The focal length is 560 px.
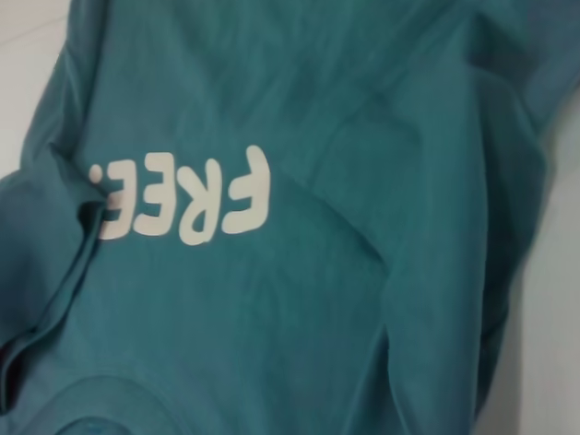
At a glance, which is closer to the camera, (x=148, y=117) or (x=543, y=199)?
(x=543, y=199)

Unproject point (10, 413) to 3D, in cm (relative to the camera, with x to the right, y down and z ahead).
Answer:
(-18.8, 13.2, 38.2)

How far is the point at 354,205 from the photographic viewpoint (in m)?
0.266

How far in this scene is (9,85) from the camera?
565 millimetres

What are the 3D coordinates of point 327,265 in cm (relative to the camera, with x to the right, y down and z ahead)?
(1.8, 2.3, 26.7)

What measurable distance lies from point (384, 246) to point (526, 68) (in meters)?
0.096

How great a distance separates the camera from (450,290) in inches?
8.49

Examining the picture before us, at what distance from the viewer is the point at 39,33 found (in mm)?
562

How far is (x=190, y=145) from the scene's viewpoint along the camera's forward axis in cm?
35.9

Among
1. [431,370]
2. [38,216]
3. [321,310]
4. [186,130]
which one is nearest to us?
[431,370]

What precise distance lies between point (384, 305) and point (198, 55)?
232mm

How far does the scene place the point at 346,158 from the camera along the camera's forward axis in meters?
0.277

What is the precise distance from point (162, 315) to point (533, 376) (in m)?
0.203

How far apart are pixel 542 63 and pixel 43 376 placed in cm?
34.6

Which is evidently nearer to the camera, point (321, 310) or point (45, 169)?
point (321, 310)

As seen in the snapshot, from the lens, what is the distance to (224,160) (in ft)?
1.096

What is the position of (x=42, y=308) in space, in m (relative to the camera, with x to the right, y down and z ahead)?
(-0.174, 0.064, 0.399)

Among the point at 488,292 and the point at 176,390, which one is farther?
the point at 176,390

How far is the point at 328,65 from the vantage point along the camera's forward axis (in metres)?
0.305

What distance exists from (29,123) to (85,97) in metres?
0.089

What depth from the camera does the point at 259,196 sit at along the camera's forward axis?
30.7 cm

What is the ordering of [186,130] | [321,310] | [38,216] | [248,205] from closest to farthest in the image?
[321,310], [248,205], [186,130], [38,216]

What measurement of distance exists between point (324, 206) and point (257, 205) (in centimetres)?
4.4
